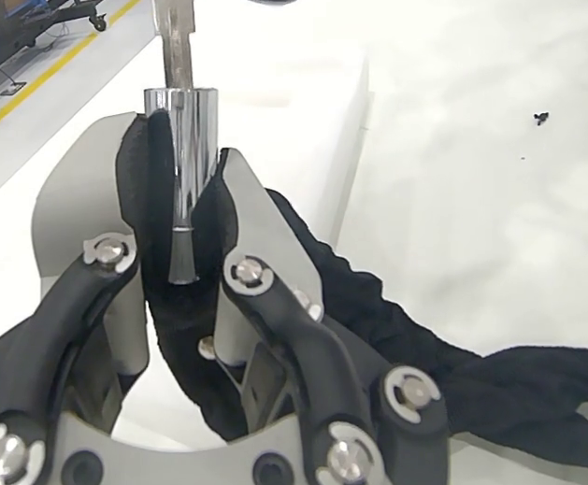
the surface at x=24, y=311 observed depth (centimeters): 27.6
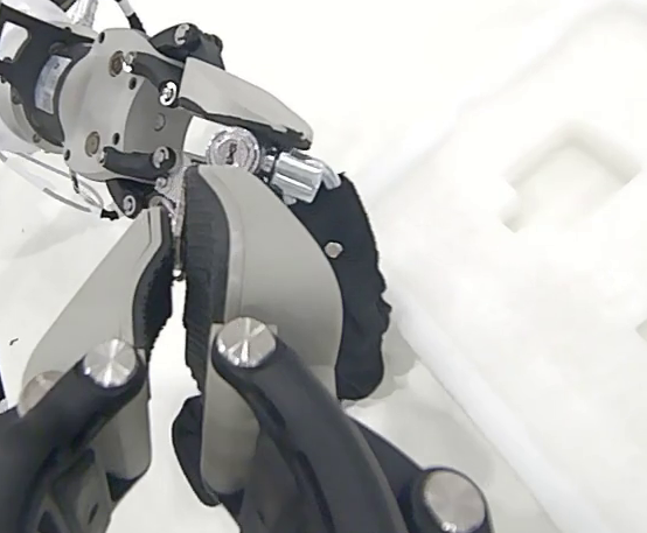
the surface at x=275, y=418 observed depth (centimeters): 7.8
